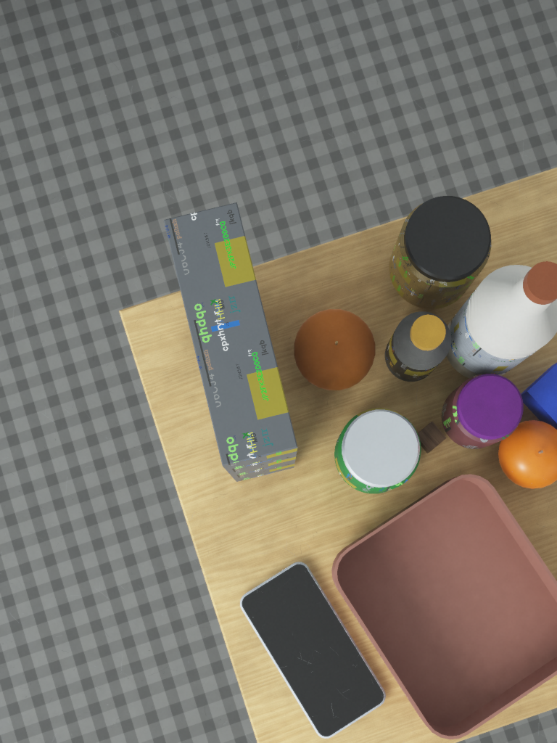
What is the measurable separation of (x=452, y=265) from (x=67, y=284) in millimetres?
1177

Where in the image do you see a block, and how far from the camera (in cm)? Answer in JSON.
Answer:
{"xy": [431, 437], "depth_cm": 118.0}

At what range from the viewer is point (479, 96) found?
2181 millimetres

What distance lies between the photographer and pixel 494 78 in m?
2.186

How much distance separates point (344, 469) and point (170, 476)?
1.015 metres

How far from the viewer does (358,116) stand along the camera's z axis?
2.177m

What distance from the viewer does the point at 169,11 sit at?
7.231 ft

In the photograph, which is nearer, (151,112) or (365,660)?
(365,660)

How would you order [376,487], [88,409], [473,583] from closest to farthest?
[376,487] → [473,583] → [88,409]

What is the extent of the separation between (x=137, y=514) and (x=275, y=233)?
54.7 cm

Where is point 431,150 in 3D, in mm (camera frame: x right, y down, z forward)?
(272, -393, 2168)

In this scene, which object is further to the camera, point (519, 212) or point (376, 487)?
point (519, 212)

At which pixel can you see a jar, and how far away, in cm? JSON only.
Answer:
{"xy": [439, 252], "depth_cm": 108.8}

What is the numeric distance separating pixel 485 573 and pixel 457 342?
0.754 ft

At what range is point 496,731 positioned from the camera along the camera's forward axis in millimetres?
2036

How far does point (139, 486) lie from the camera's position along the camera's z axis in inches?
82.33

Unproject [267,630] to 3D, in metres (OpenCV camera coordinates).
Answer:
(-0.011, 0.249, 1.169)

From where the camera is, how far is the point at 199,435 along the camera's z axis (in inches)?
47.33

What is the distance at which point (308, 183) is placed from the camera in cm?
216.1
